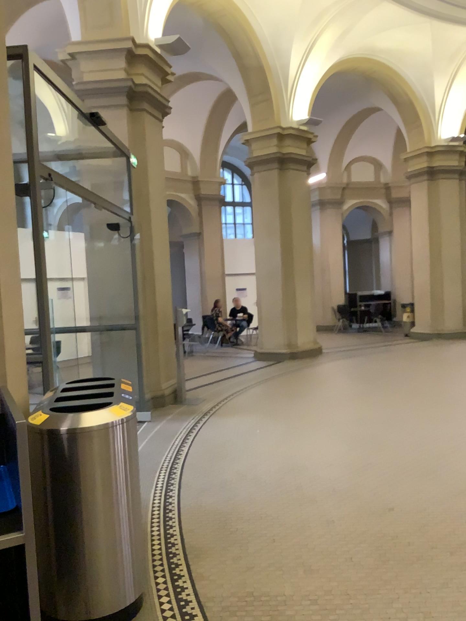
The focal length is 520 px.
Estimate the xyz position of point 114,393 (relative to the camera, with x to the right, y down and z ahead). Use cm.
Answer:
(-72, 50, 311)

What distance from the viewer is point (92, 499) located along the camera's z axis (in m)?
2.34

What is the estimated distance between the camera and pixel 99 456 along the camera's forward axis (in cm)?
237

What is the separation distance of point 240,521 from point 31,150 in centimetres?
266

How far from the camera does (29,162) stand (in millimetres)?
3057

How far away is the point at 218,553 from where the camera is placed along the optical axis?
303 cm

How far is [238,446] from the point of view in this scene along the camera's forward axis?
16.2 ft

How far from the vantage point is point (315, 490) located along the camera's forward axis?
153 inches

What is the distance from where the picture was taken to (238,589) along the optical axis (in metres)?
2.67

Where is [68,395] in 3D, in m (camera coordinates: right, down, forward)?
(-0.93, 0.49, 2.91)

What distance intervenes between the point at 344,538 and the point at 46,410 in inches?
74.9

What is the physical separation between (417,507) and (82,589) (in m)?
2.25

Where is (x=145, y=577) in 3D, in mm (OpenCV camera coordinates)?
(-432, 1314, 2543)

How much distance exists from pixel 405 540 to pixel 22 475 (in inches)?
92.9

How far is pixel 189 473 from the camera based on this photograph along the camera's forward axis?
14.3 feet

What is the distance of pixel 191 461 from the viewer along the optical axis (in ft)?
15.2
